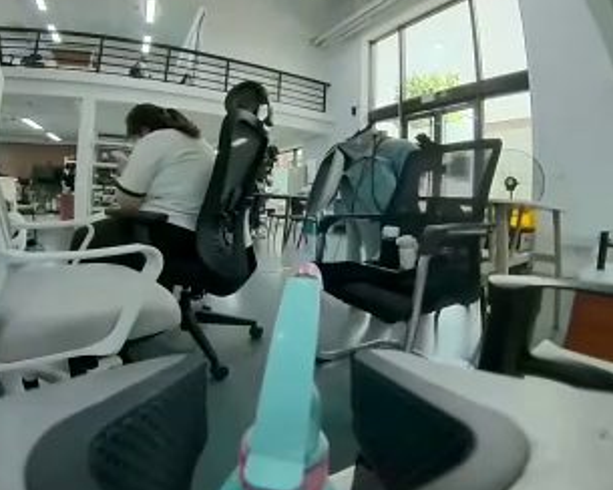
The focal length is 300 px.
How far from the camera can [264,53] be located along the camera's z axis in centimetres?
504.8

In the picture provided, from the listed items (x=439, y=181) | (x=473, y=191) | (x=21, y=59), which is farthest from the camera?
(x=21, y=59)

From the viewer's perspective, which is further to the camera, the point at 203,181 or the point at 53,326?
the point at 203,181

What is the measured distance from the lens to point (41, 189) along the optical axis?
4026mm

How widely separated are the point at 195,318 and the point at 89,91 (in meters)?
4.53

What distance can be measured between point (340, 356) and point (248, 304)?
708 millimetres

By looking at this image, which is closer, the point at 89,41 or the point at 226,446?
the point at 226,446

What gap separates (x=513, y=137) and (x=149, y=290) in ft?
14.91

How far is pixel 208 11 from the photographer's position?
433.4cm

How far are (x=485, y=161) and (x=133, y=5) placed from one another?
20.756 feet

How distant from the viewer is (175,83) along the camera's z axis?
427.4 centimetres

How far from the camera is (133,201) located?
95.4cm

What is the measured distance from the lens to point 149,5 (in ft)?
13.39

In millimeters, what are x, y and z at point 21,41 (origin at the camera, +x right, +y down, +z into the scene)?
(-4643, -3211, 2999)

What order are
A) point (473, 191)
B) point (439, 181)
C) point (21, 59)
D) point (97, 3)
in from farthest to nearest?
point (97, 3), point (21, 59), point (439, 181), point (473, 191)

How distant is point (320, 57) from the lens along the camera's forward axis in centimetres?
555.4

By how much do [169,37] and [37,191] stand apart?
154.77 inches

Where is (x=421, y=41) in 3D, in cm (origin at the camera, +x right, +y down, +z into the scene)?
(205.8, -342.1, 439.2)

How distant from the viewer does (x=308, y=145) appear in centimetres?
597.0

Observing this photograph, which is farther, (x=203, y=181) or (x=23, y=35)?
(x=23, y=35)

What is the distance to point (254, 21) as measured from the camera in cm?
473.8

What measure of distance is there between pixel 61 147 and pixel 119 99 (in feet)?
5.75

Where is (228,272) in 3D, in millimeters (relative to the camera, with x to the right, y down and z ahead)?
(-277, 101, 1062)
